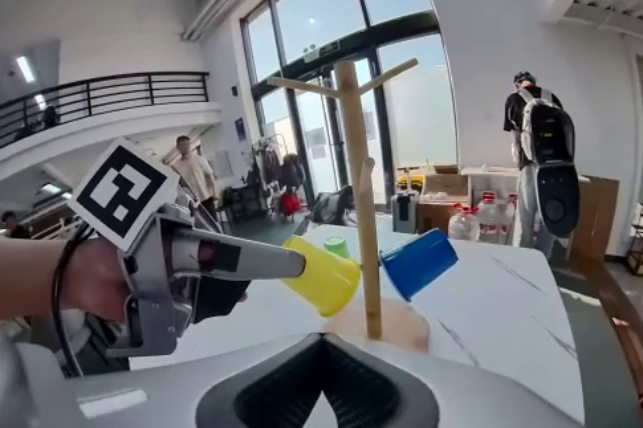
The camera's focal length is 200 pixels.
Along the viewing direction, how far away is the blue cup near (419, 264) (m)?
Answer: 0.207
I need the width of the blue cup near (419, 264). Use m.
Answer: 0.051
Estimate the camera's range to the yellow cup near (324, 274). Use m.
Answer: 0.188
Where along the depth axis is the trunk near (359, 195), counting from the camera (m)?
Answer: 0.199
